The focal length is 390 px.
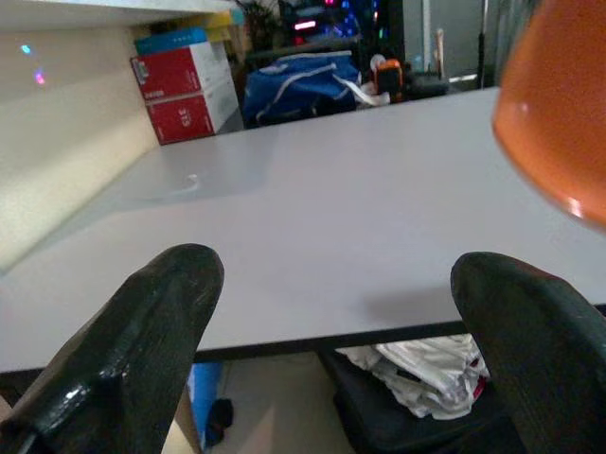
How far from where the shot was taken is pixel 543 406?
68mm

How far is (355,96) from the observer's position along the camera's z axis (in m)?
0.938

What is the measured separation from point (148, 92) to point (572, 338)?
38.99 inches

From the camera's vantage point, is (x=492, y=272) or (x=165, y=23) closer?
(x=492, y=272)

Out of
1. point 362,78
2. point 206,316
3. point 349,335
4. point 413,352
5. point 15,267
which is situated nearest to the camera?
point 206,316

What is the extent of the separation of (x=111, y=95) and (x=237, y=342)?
713 millimetres

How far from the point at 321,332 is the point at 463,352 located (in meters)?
0.583

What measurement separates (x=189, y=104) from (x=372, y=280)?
748mm

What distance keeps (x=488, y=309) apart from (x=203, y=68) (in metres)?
0.969

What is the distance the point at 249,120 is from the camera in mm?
1013

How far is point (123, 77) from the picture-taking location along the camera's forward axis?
0.845 meters

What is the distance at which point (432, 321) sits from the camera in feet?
0.918

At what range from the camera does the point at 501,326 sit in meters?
0.082

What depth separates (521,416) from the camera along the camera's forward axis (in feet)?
0.242

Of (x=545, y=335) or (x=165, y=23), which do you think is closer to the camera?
(x=545, y=335)

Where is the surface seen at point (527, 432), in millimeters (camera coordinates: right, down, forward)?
(41, 38, 72)

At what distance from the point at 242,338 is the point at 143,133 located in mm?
748

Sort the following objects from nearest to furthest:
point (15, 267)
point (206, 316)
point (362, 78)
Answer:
point (206, 316)
point (15, 267)
point (362, 78)

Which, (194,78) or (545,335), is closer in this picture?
(545,335)

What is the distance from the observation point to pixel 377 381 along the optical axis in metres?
0.825

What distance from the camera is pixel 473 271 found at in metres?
0.094

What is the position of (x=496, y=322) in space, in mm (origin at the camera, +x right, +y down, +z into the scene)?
(41, 21, 83)

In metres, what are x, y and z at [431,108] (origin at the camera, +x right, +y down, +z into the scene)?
(0.266, -0.251, 0.815)
